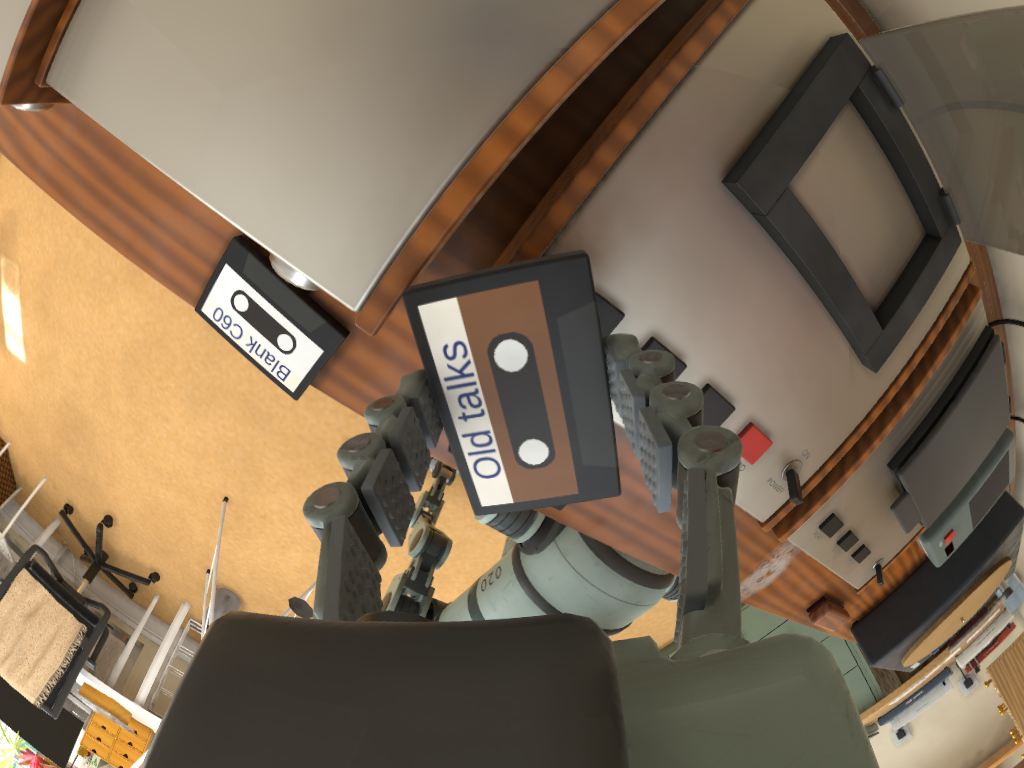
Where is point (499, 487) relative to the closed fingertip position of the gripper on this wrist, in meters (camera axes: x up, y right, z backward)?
(-0.037, -0.008, -0.022)

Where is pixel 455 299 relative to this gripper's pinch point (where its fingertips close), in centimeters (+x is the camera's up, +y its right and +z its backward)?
(3.3, -2.2, 1.0)

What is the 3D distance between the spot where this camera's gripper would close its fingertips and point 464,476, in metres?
0.044

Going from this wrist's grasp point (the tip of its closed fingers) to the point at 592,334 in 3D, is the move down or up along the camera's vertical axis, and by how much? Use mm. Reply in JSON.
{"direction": "up", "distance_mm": 22}

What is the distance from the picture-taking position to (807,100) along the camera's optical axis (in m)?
0.135

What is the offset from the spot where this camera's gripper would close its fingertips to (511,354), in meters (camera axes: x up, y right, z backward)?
(0.016, -0.003, 0.003)

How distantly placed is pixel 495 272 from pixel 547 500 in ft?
0.311

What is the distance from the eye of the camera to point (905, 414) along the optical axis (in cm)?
23.5

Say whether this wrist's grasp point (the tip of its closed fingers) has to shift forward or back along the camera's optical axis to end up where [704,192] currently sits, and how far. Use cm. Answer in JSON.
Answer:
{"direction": "forward", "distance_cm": 2.2}

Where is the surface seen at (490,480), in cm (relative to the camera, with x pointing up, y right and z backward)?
(-3.9, -0.9, -17.1)

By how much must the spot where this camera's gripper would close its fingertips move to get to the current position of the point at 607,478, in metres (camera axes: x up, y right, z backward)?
(-0.033, 0.036, -0.018)

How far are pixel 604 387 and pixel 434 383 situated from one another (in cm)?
6.1

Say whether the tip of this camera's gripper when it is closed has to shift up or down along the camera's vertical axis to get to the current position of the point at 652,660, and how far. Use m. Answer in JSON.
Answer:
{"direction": "down", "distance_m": 0.025}

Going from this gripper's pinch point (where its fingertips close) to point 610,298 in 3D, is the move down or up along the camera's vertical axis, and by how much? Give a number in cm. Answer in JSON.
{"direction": "up", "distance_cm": 4.5}

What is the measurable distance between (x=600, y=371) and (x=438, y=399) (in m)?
0.059

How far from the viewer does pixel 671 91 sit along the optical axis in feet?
0.500

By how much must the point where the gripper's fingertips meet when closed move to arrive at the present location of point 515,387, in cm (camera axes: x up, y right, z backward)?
(0.4, -0.2, -0.3)

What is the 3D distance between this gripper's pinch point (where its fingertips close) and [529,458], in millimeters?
28

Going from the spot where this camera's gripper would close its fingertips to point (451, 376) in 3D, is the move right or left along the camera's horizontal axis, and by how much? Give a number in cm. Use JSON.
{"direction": "left", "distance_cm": 2.4}

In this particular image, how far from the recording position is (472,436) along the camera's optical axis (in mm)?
162
